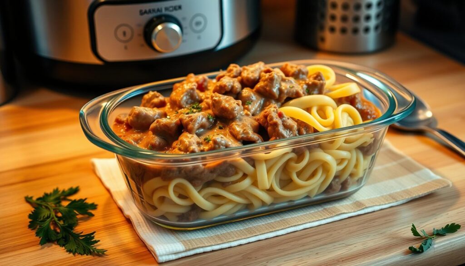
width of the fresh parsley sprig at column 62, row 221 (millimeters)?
52 millimeters
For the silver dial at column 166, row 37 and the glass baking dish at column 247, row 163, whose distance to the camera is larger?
The silver dial
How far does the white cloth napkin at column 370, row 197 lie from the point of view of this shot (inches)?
29.8 inches
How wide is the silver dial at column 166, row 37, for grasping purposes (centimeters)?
3.3 centimeters
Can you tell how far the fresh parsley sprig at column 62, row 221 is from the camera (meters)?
0.733 meters
